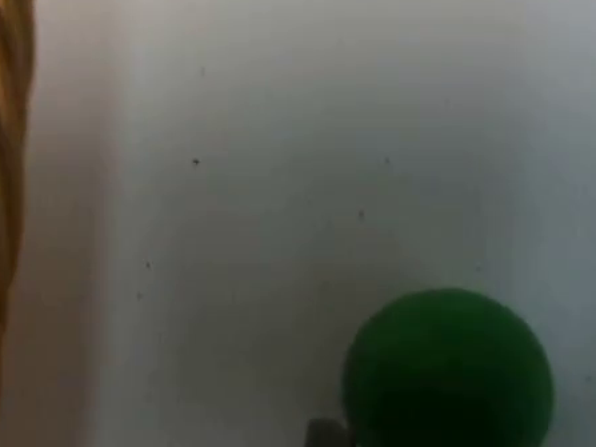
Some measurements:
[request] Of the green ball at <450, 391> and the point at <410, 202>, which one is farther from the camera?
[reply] The point at <410, 202>.
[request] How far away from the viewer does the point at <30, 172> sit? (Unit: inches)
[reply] 8.4 inches.
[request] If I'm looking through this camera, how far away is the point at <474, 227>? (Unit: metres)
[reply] 0.196 metres.
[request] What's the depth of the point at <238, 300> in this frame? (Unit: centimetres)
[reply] 20.1 centimetres.
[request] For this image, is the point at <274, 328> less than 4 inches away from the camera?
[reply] Nope.
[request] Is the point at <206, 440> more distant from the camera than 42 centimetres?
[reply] Nope.
